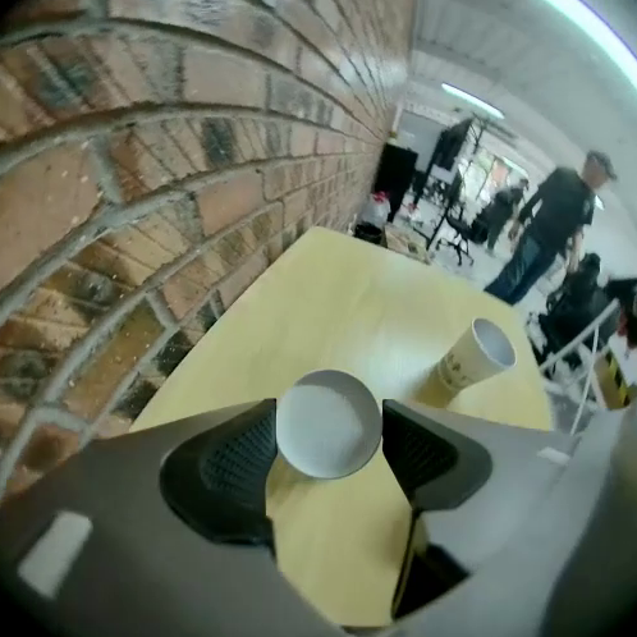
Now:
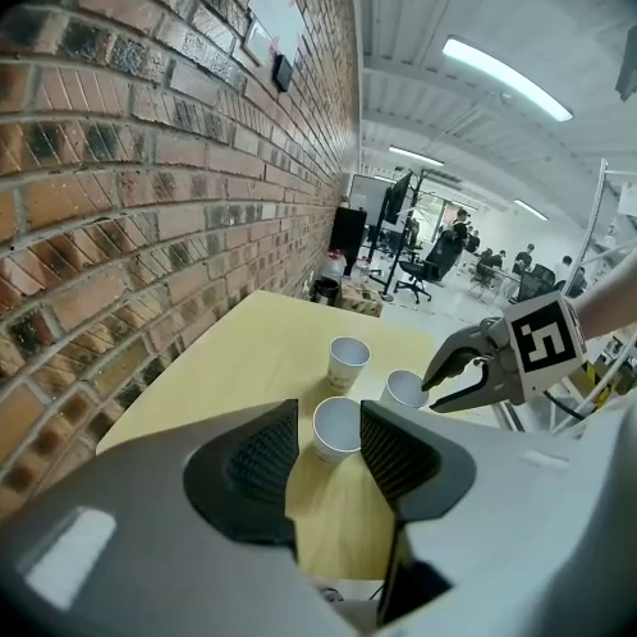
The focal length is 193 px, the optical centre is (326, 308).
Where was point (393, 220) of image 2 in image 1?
[447, 166]
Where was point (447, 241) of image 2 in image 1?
[501, 202]
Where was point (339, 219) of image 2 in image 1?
[386, 157]
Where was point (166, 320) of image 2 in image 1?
[194, 265]
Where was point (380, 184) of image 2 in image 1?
[432, 125]
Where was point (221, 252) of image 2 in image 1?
[282, 159]
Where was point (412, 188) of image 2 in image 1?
[474, 134]
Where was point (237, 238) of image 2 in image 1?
[303, 143]
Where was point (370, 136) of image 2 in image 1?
[420, 69]
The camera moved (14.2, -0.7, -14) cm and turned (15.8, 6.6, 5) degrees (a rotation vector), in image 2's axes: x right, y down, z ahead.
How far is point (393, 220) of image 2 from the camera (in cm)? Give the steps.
Match in image 1: (447, 166)
Lens distortion: too large to triangulate
Depth by eye ≈ 229.2 cm
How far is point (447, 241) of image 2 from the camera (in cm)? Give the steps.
Match in image 1: (501, 202)
Lens distortion: too large to triangulate
Depth by eye ≈ 252.0 cm
